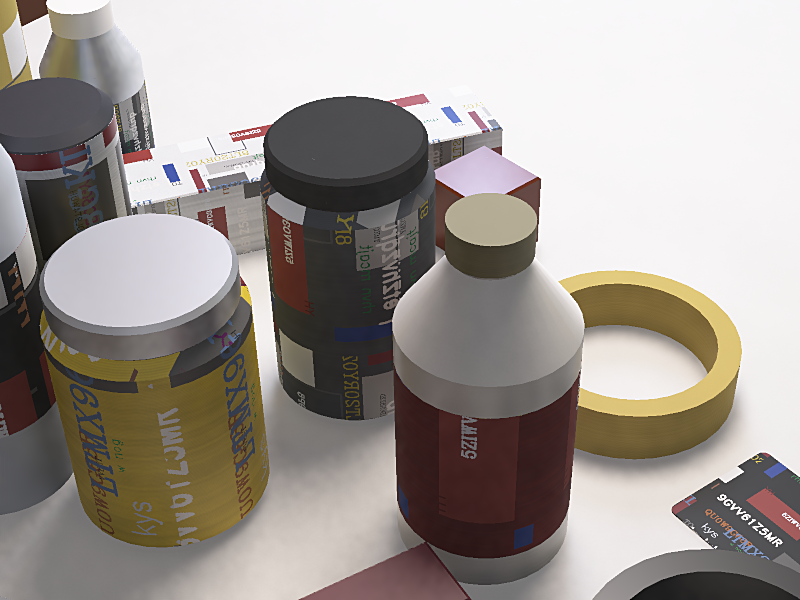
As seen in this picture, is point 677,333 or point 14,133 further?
point 677,333

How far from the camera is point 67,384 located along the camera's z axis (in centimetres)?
47.6

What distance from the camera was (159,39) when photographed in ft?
2.775

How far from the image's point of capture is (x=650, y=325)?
0.618 meters

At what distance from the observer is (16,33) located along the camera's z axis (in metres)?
0.606

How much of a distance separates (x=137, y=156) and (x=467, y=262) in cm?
27.7

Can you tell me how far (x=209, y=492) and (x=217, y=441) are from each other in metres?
0.024

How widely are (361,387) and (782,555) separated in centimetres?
17.7

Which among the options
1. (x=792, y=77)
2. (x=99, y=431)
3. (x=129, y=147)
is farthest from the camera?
(x=792, y=77)

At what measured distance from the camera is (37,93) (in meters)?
0.530

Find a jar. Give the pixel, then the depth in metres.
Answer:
(156, 378), 0.464 metres

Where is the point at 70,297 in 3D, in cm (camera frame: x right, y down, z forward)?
(-11.3, -0.1, 46.7)

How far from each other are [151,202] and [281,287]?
122mm

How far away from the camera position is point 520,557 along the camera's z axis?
0.501 metres

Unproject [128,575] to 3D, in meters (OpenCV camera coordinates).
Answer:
(-0.102, 0.104, 0.513)

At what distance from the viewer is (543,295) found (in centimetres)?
45.1

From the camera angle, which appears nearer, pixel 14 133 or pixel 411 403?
pixel 411 403

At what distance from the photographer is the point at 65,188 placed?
516mm
